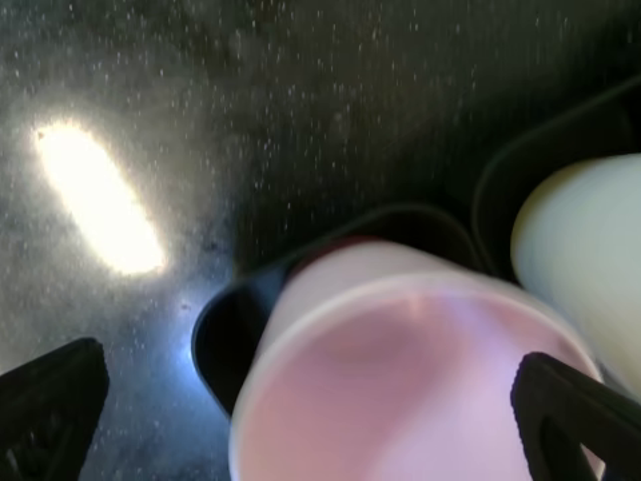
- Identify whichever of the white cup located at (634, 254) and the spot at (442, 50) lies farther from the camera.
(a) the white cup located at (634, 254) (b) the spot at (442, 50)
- b
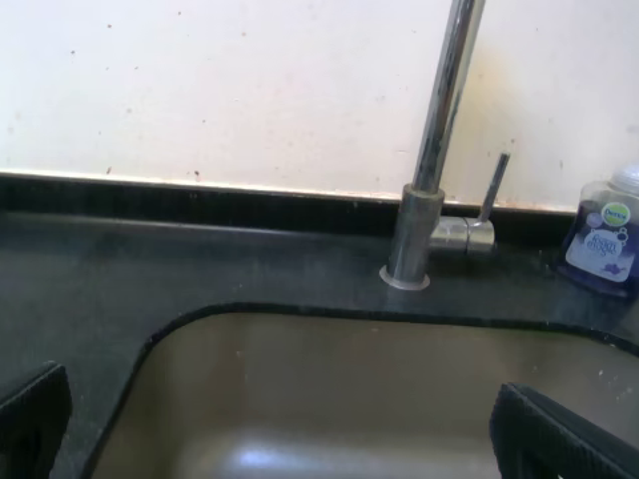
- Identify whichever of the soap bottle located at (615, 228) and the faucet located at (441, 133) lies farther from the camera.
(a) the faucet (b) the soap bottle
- b
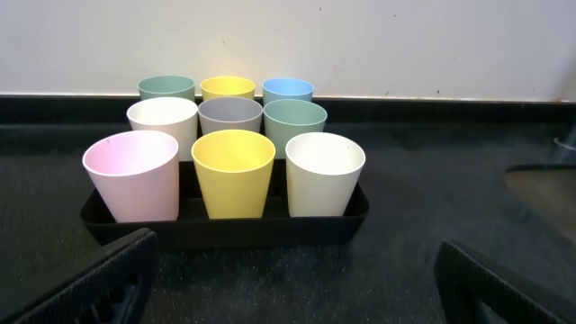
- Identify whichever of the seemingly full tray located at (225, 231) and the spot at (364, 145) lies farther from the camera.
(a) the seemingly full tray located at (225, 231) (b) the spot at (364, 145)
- b
